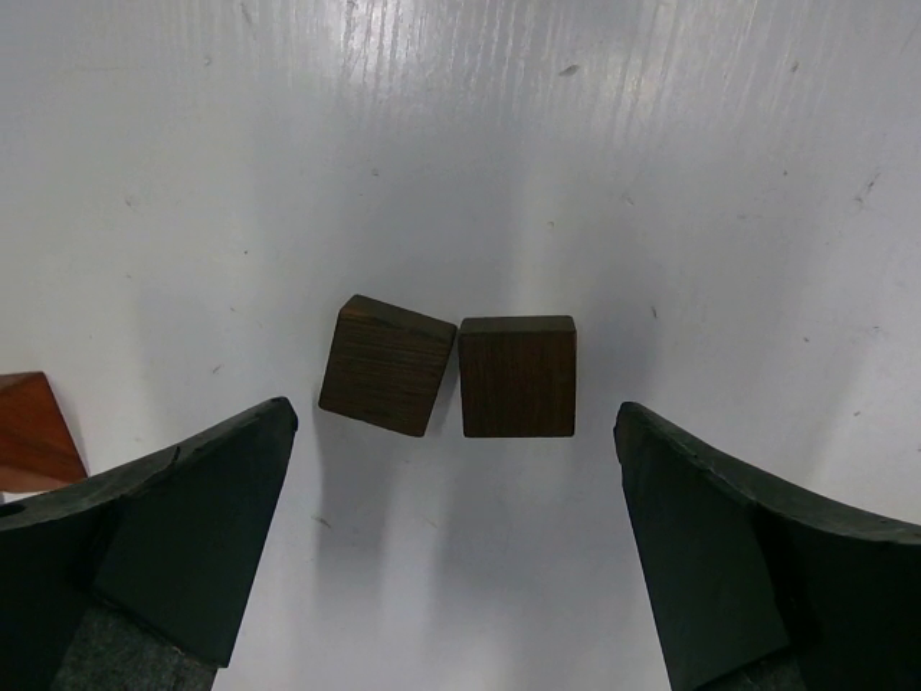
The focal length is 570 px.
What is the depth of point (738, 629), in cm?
8.0
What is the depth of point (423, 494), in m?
0.175
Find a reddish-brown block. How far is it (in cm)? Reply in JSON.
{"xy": [29, 432], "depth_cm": 16.8}
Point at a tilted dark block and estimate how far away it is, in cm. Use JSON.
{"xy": [386, 366], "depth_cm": 14.7}
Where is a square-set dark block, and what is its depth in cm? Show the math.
Location: (518, 377)
Endpoints: (517, 317), (517, 436)
Apparent size = 436 - 317 = 119 px
Real size: about 3.1 cm
Distance from the camera = focal length * real size / apparent size = 570 * 3.1 / 119 = 14.8 cm
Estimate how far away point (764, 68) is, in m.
0.127
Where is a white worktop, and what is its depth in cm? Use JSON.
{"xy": [648, 144], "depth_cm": 13.5}
